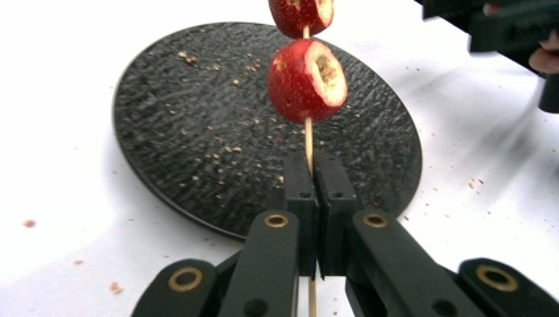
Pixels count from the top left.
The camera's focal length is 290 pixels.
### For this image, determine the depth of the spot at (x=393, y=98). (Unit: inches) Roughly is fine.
around 9 inches

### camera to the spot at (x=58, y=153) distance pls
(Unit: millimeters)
around 163 millimeters

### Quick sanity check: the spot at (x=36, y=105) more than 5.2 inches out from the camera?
yes

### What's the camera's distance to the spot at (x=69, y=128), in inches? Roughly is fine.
around 7 inches

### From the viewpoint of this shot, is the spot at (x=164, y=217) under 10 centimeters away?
no

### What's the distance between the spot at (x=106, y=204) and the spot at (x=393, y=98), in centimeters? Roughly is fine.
around 22 centimeters

